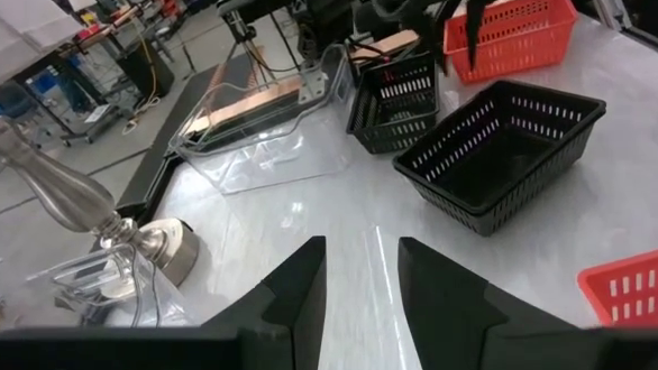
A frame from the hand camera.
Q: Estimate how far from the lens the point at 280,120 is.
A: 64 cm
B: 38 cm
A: A: 64 cm
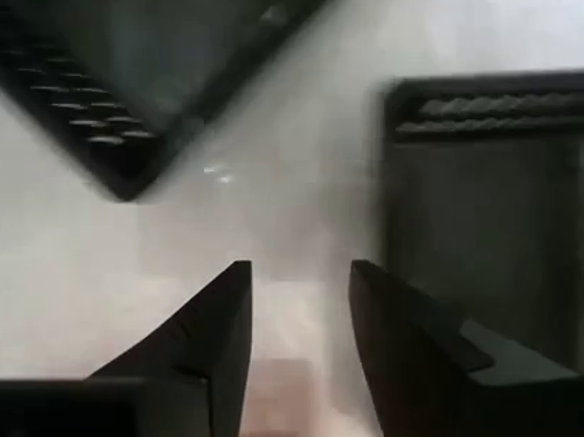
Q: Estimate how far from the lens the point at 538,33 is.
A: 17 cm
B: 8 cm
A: A: 17 cm
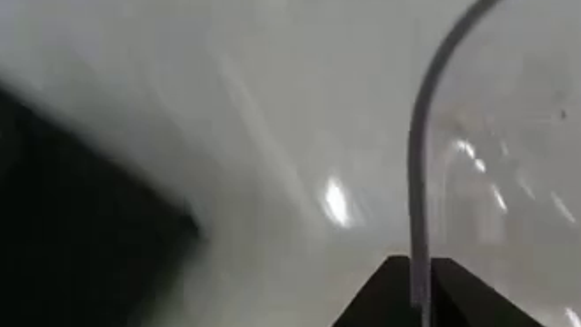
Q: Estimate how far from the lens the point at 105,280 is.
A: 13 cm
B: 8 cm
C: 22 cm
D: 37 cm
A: C: 22 cm
